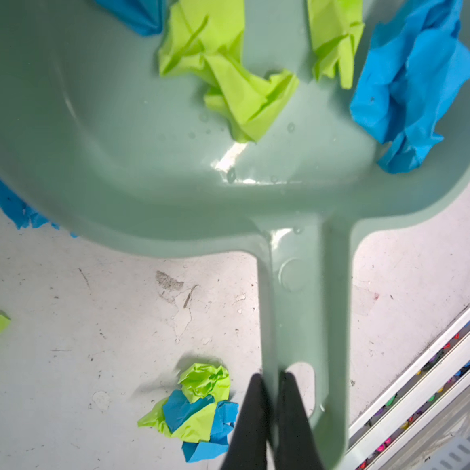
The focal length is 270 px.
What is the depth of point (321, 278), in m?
0.088
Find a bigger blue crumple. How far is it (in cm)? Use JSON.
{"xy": [419, 65], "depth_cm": 8.4}
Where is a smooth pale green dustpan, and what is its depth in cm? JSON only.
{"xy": [104, 139], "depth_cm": 8.4}
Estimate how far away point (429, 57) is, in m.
0.082
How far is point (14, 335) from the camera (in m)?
0.179
